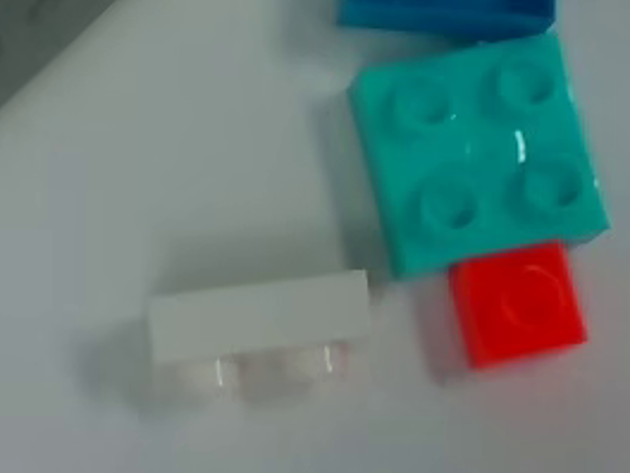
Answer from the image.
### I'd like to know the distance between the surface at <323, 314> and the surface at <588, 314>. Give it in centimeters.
The distance separating the surface at <323, 314> and the surface at <588, 314> is roughly 4.4 cm.

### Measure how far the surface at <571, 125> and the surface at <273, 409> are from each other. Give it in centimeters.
The distance separating the surface at <571, 125> and the surface at <273, 409> is roughly 6.1 cm.

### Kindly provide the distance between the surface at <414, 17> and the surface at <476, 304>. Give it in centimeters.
As the crow flies, the surface at <414, 17> to the surface at <476, 304> is 4.4 cm.

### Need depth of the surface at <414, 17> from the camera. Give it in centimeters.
The estimated depth of the surface at <414, 17> from the camera is 22.0 cm.

